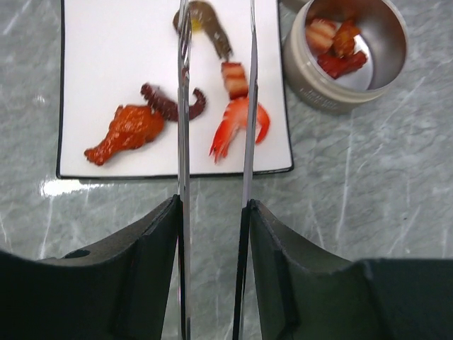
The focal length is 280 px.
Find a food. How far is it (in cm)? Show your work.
Location: (338, 49)
Edges: (335, 35), (355, 40)
Size in pixels = √((355 − 335)² + (40 − 35)²) = 21 px
Actual size ≈ 2.1 cm
Distance = focal length × actual size / size in pixels = 280 × 2.1 / 21 = 28.0 cm
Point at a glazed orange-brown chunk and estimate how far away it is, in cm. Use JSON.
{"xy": [124, 130], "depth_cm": 23.6}
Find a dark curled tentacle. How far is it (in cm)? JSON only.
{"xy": [173, 106], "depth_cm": 25.7}
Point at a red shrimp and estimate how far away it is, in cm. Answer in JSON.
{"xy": [238, 124], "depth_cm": 26.6}
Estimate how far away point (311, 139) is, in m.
0.299
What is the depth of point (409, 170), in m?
0.311
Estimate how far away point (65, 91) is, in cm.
25.2
